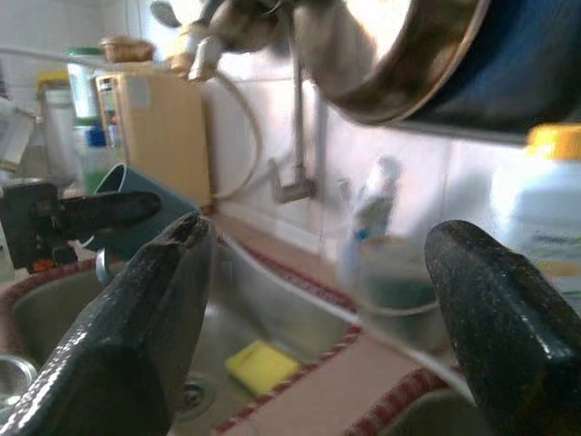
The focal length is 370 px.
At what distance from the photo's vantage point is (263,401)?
318mm

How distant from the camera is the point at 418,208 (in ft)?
1.47

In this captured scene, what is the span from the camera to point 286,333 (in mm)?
566

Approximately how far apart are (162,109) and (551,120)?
1.983 ft

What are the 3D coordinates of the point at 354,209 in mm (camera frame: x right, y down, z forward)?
(73, -5, 419)

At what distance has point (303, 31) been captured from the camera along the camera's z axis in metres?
0.43

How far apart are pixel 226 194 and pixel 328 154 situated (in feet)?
0.97

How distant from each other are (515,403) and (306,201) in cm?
54.5

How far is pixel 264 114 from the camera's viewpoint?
0.64 meters

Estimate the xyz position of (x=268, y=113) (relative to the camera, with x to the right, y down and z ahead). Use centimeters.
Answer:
(-3.9, -17.3, 62.8)

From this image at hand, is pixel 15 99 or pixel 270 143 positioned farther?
pixel 15 99

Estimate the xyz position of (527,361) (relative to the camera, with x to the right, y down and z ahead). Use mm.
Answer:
(39, 24, 59)

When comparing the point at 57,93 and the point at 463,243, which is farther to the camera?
the point at 57,93

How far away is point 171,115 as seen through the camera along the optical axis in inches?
27.33

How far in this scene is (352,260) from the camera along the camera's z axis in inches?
17.89

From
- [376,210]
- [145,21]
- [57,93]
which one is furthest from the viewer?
[57,93]

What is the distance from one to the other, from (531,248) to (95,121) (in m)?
0.91

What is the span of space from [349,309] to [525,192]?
24.5 centimetres

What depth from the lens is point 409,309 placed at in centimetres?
35.1

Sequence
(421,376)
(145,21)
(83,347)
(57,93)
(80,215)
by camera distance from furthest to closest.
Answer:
(57,93), (145,21), (421,376), (80,215), (83,347)

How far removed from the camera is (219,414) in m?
0.49

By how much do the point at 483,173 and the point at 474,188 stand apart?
0.063 ft

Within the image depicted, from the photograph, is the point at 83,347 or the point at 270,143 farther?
the point at 270,143
